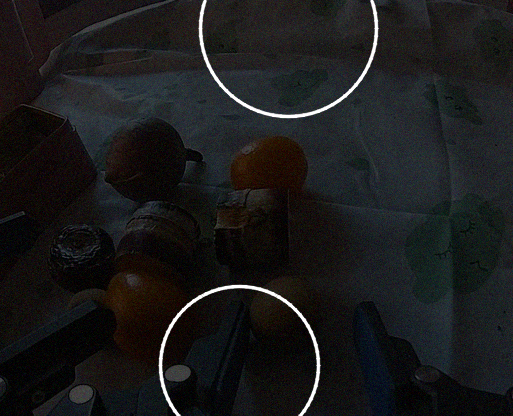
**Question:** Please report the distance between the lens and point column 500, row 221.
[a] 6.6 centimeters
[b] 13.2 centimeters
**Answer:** b

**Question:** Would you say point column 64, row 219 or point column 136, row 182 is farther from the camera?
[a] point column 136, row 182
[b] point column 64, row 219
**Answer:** b

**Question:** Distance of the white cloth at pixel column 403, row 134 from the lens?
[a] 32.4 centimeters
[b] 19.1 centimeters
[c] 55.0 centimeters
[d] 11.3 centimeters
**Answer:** b

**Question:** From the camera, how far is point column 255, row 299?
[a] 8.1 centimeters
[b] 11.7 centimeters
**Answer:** b

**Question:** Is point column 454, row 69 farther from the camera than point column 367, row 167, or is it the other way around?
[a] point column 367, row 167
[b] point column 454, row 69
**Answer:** b

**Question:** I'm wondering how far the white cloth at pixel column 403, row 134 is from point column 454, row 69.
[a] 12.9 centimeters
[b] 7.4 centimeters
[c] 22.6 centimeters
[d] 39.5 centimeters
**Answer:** a

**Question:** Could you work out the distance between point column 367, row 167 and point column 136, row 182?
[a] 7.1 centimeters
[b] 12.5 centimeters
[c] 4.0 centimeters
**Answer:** b

